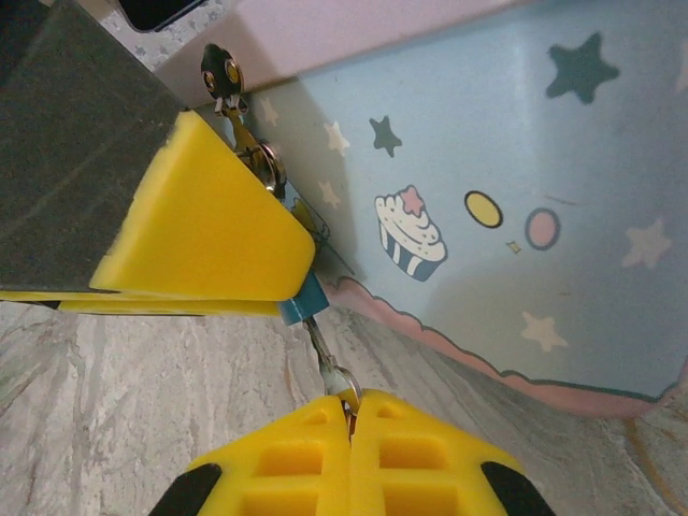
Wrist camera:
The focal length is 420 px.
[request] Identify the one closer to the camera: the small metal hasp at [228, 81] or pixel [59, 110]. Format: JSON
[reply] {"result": "pixel [59, 110]"}
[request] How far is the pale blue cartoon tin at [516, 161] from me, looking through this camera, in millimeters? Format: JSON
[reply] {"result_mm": 49}
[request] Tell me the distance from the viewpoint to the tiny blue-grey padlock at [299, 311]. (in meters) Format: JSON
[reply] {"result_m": 0.091}
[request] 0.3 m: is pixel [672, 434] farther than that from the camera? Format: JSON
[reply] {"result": false}
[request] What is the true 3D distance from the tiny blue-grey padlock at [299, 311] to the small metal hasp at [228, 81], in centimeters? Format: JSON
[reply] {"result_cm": 5.2}
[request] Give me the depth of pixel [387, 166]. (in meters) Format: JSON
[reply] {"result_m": 0.065}
